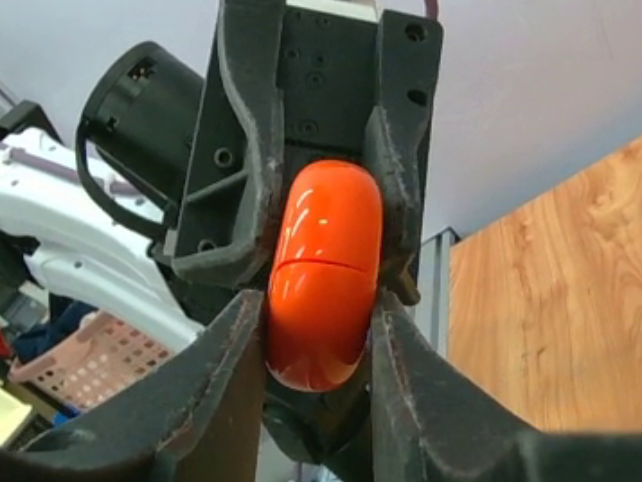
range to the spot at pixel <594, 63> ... 0.647 metres.
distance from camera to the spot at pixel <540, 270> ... 0.601 metres.
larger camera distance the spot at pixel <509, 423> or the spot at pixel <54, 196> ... The spot at pixel <54, 196>.
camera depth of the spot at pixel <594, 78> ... 0.654 metres.
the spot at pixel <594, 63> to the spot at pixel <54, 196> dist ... 0.492 metres.
